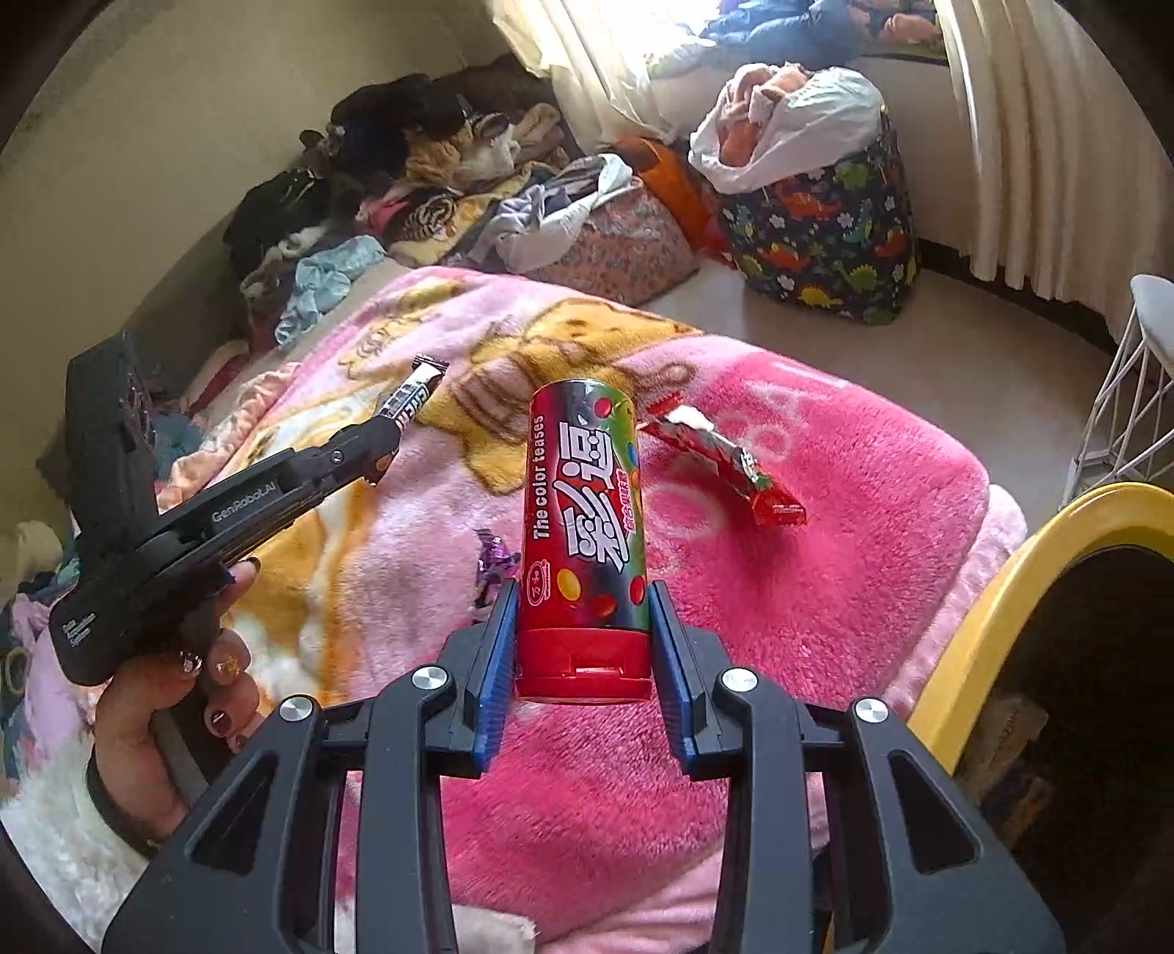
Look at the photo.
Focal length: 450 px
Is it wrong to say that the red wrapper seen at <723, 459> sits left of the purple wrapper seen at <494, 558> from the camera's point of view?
yes
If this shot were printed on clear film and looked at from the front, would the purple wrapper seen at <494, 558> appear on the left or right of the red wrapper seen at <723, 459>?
left
